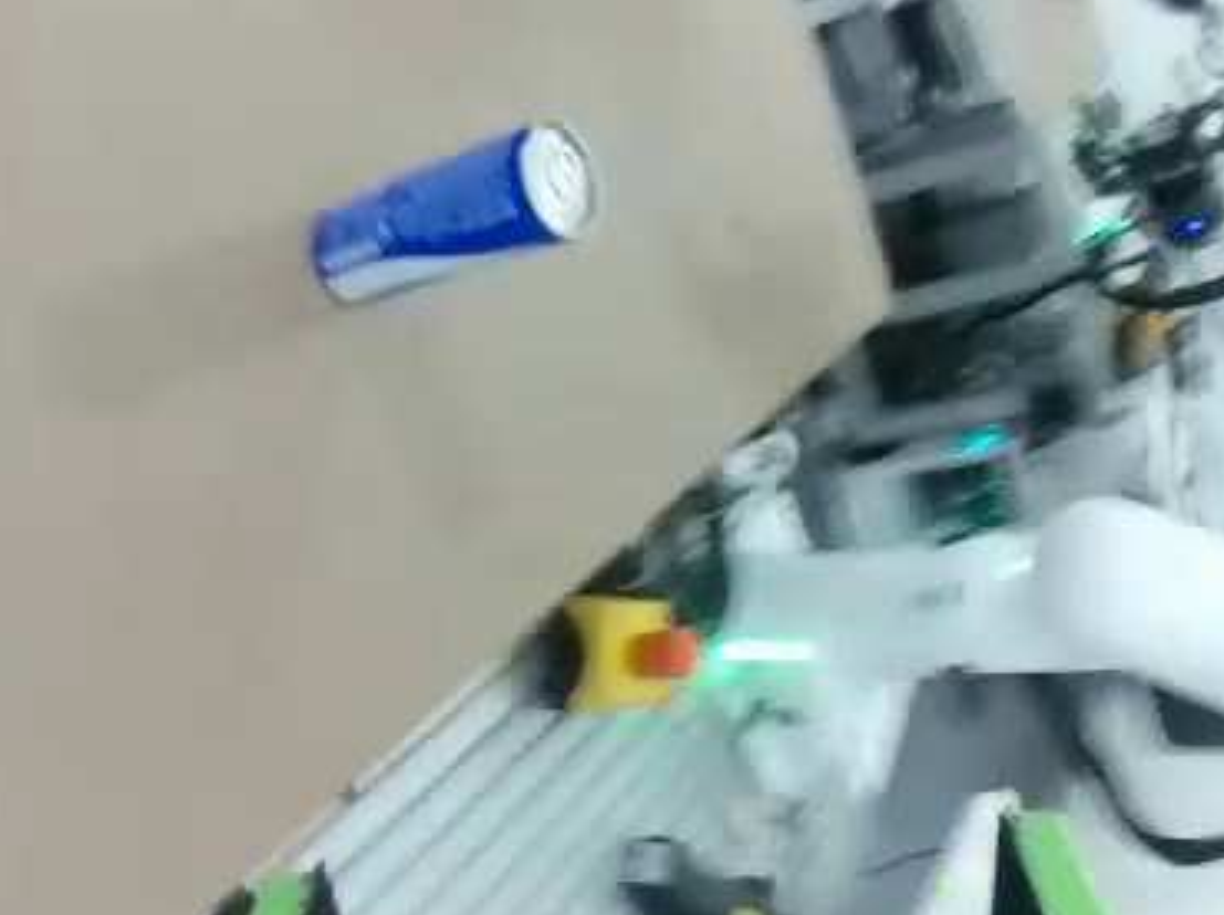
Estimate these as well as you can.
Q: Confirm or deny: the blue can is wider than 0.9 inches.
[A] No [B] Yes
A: B
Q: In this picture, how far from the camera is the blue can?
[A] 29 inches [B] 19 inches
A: B
